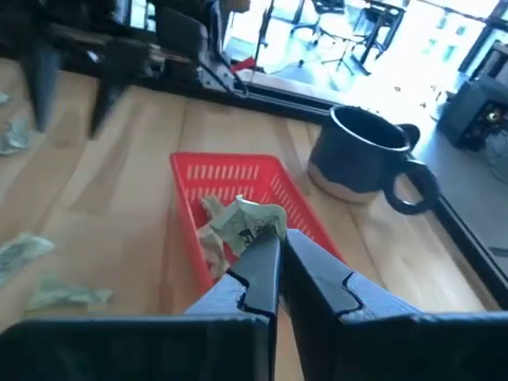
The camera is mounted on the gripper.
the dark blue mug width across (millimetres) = 150
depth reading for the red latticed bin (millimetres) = 343
